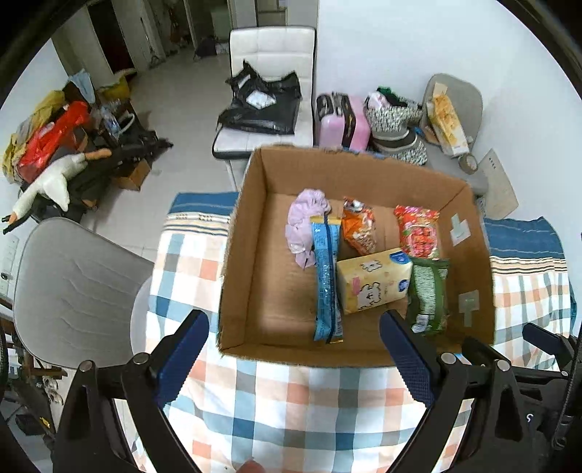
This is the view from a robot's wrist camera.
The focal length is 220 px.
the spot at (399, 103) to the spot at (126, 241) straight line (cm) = 169.3
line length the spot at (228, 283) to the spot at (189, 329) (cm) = 12.2
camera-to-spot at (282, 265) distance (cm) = 31.3
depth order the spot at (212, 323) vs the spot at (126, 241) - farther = spot at (126, 241)
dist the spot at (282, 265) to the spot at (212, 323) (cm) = 12.7
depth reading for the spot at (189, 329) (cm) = 8.8
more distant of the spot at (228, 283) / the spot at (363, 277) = spot at (363, 277)
